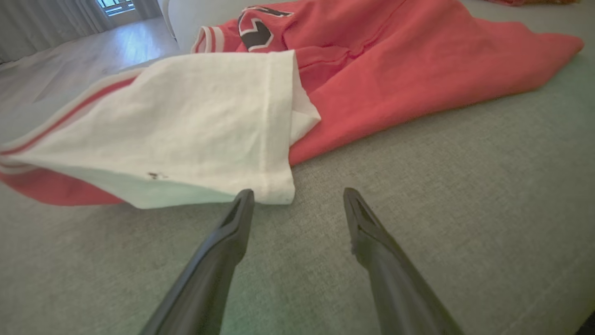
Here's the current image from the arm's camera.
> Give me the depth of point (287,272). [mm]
Close to 101 millimeters.
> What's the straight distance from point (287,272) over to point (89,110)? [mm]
Roughly 121 millimeters in a straight line.
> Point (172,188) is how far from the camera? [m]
0.104 meters from the camera.
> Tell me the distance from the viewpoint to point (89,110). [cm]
Roughly 10.4 centimeters.
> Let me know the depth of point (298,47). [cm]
It's 16.7 centimeters away.
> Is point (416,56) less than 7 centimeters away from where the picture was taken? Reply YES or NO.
NO
